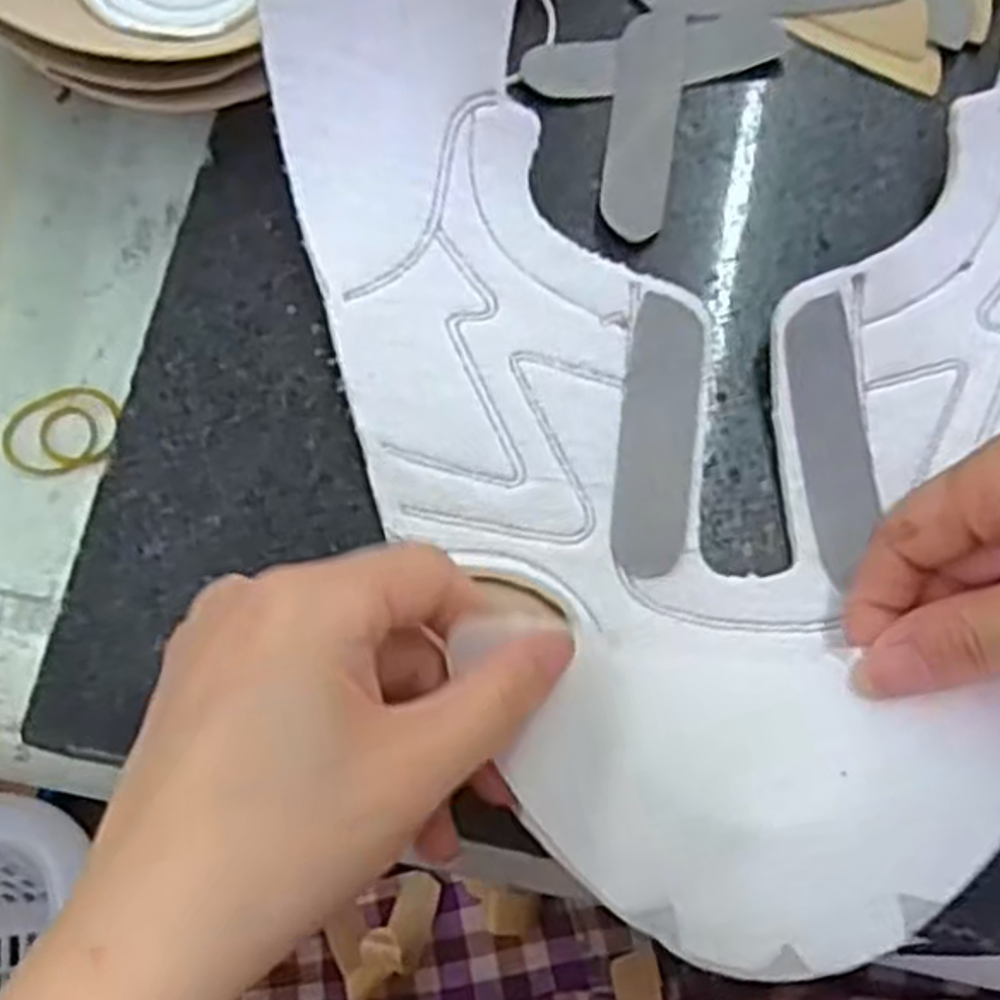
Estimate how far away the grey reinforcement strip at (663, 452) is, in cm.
30.5
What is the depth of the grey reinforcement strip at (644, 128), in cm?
33.4
